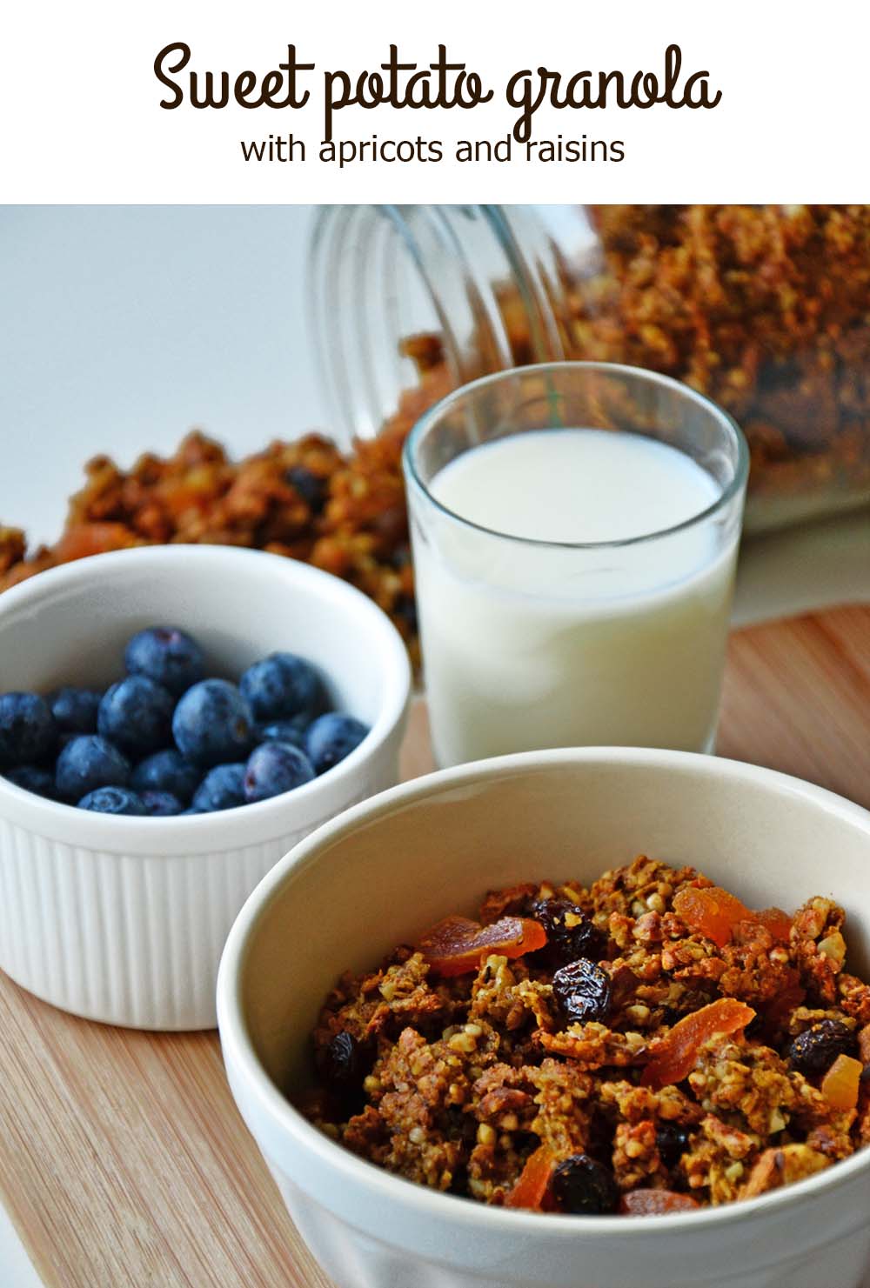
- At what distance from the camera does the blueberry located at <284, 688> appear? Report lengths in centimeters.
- It's 50.5 cm away.
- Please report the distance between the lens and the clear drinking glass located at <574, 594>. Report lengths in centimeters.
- Its depth is about 49.8 cm.
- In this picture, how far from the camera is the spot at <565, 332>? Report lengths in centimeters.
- 59.8 cm or so.
